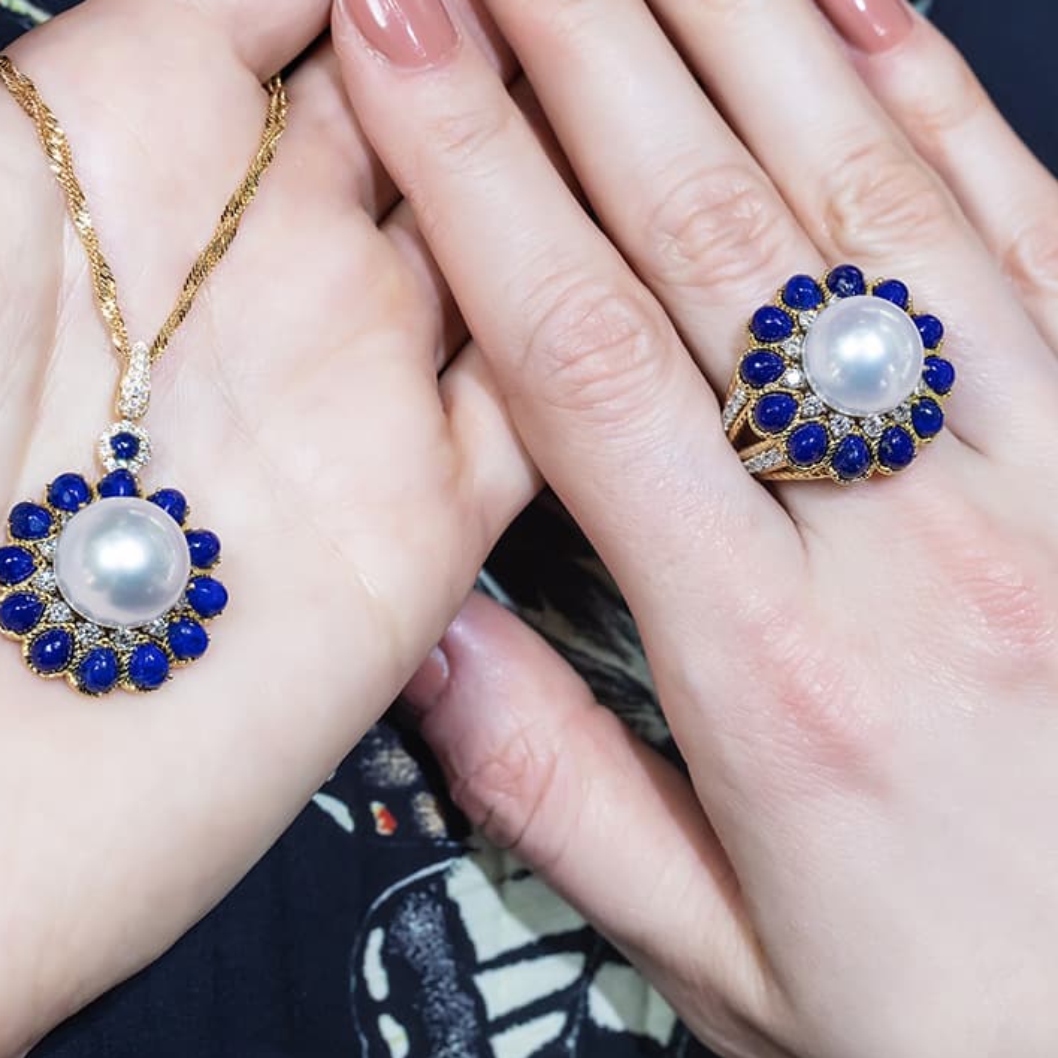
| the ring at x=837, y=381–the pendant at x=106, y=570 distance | 8 cm |
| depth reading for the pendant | 27 cm |
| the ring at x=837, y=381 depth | 29 cm |
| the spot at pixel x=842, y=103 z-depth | 31 cm |
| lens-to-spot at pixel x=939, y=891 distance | 28 cm |
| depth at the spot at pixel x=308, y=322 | 29 cm |
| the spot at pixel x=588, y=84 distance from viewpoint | 30 cm |
